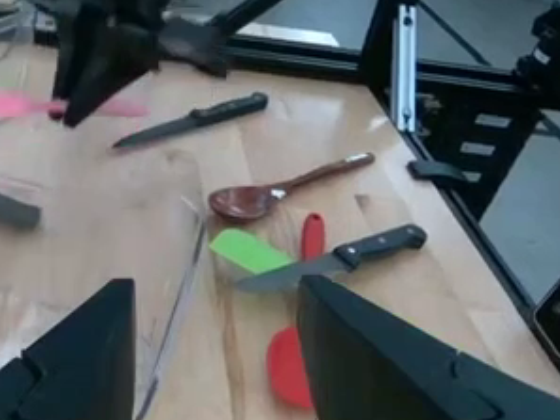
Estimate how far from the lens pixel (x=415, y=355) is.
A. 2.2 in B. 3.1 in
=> B.
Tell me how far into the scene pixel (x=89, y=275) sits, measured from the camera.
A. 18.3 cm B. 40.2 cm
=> B.
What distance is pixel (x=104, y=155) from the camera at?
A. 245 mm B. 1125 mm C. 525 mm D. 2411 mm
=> C.
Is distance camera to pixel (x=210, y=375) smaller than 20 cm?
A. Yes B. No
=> B.
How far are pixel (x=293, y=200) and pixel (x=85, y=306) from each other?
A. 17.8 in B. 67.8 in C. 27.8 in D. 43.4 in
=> A.
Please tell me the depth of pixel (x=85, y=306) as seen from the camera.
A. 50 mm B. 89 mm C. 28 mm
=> B.
